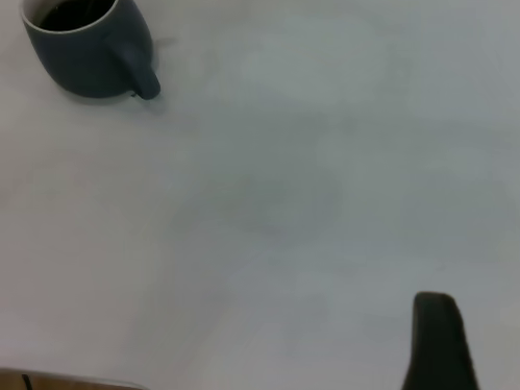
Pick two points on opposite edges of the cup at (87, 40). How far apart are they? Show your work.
Actual span ≈ 9.5 cm
Edges: (41, 64), (141, 14)
Span in the image = √((141 - 41)² + (64 - 14)²) = 112 px
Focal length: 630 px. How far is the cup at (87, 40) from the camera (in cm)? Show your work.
Depth = focal length × actual span / span in the image = 630 × 9.5 / 112 = 53.4 cm
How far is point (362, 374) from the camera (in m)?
0.47
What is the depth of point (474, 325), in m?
0.49
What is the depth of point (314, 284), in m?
0.50
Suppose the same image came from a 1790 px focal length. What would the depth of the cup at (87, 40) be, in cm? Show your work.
Depth = focal length × actual span / span in the image = 1790 × 9.5 / 112 = 151.8 cm
